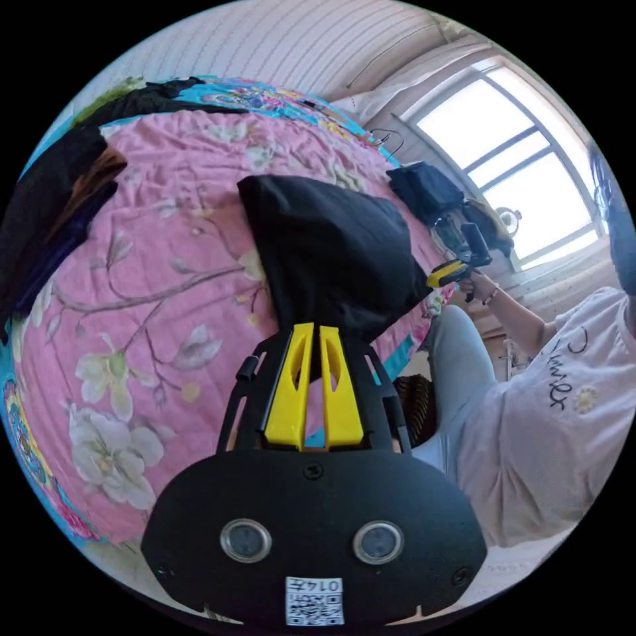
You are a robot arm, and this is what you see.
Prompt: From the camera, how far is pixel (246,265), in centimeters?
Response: About 23.8 centimeters

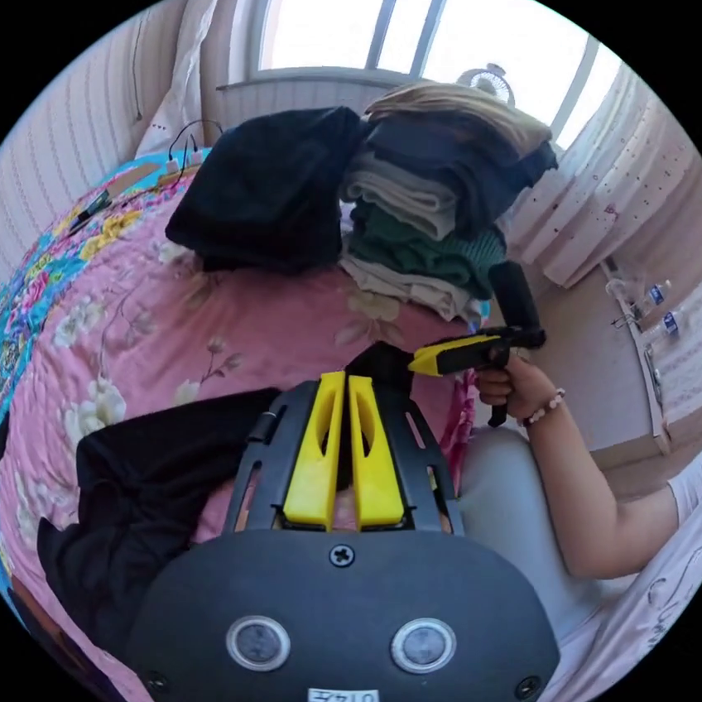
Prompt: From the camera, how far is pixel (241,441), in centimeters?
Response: About 25.4 centimeters

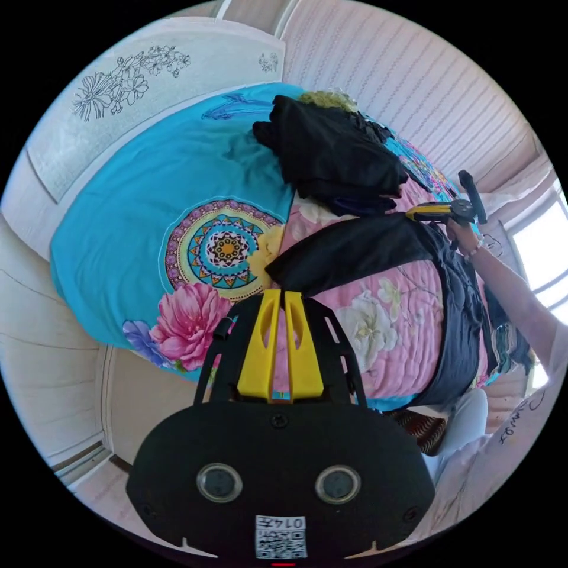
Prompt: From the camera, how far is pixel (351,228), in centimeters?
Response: About 29.5 centimeters

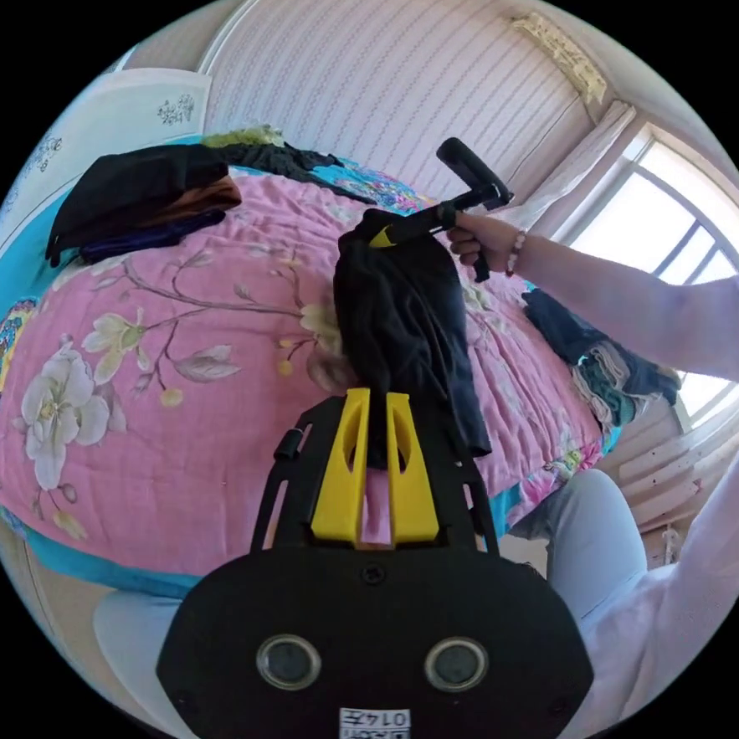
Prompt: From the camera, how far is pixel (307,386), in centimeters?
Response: About 23.7 centimeters

